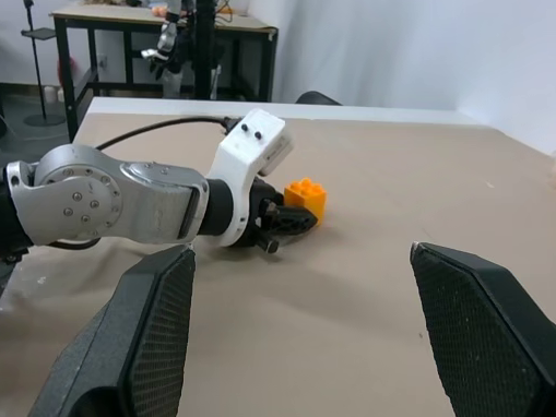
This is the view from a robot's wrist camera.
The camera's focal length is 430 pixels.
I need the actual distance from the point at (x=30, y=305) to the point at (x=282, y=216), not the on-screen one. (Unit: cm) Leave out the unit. 20.9
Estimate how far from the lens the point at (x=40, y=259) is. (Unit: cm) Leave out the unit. 34.0
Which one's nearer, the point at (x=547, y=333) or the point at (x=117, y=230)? point at (x=547, y=333)
